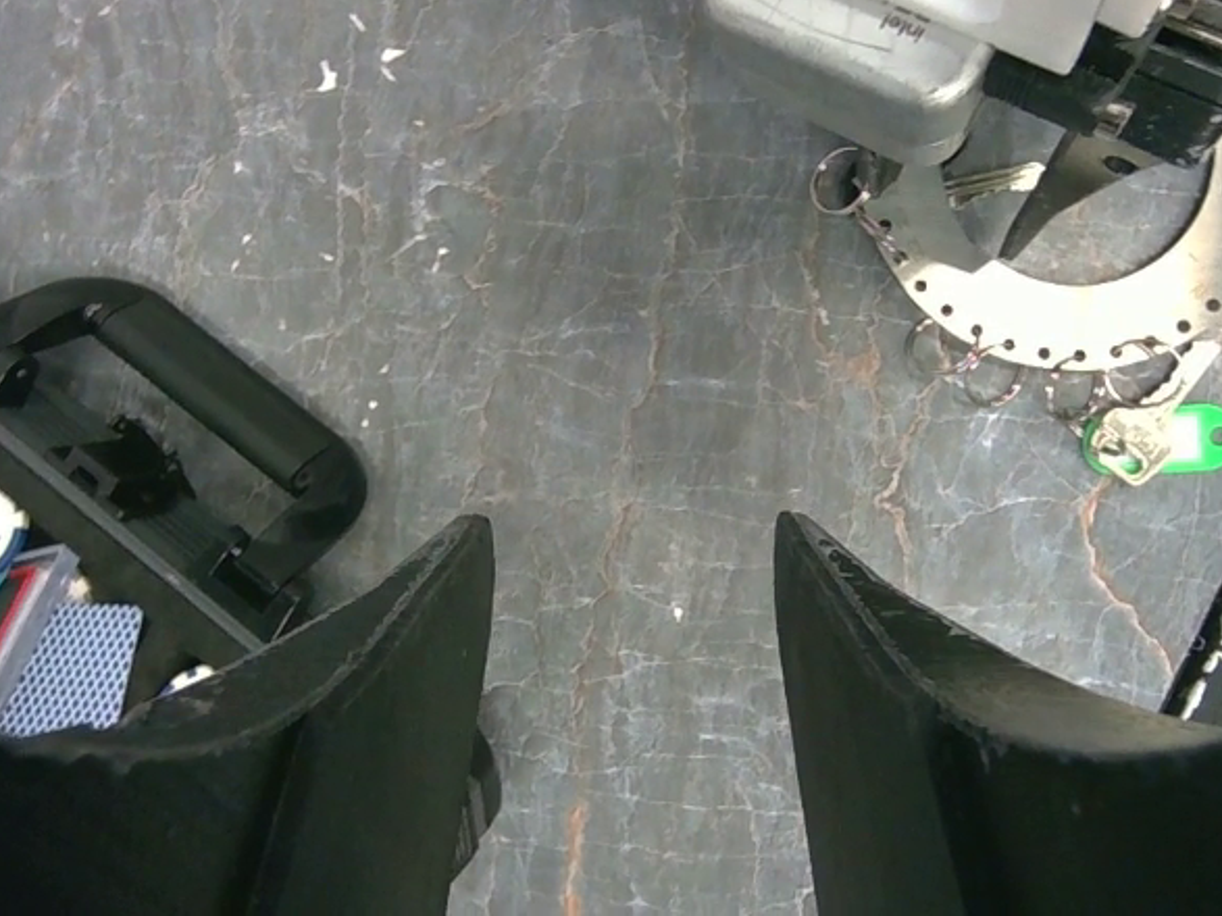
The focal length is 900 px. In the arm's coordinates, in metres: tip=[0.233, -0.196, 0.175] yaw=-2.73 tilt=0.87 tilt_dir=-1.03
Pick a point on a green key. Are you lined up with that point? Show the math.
Green key: pixel (1206, 425)
Going straight down, the gripper lands at: (706, 461)
Offset right in the picture ~ 0.162 m
Offset up in the picture ~ 0.012 m
Picture right, in the arm's axes = (cos(yaw), sin(yaw)) = (cos(-2.73), sin(-2.73)) = (-0.916, -0.400)
Picture up, in the arm's axes = (-sin(yaw), cos(yaw)) = (0.400, -0.916)
Move = offset right * picture right + offset up * picture up = 0.162 * (-0.916, -0.400) + 0.012 * (0.400, -0.916) = (-0.144, -0.076) m
Target = tip + move = (0.233, -0.196) + (-0.144, -0.076) = (0.089, -0.272) m
Distance to move = sqrt((-0.144)**2 + (-0.076)**2) = 0.163 m
Lined up (within 0.02 m)? 0.163 >= 0.02, so no
